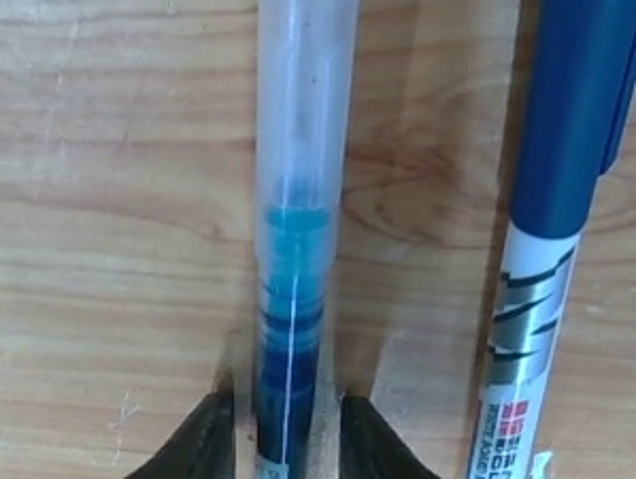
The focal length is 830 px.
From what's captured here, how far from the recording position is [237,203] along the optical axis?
0.124 meters

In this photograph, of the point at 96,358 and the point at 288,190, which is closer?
the point at 288,190

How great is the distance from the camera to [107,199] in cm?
12.4

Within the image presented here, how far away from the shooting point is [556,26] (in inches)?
3.95

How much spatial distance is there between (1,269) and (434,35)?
0.076 m

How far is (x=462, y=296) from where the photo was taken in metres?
0.134

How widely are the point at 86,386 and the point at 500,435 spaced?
0.073 metres

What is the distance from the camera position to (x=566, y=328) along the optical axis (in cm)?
13.8

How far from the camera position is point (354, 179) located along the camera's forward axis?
0.121 metres

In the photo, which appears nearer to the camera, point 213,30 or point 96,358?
point 213,30

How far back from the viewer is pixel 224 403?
138 mm

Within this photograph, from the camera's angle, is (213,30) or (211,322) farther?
(211,322)

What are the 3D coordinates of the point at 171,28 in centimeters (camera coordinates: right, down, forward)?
(-1.9, -2.7, 10.9)

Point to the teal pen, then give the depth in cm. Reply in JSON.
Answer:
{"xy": [296, 226], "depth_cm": 11.2}

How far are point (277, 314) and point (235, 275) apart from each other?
14 mm

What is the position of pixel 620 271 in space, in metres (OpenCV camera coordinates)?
(0.047, 0.005, 0.131)

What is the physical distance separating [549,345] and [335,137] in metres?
0.048

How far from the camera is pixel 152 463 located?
106 mm
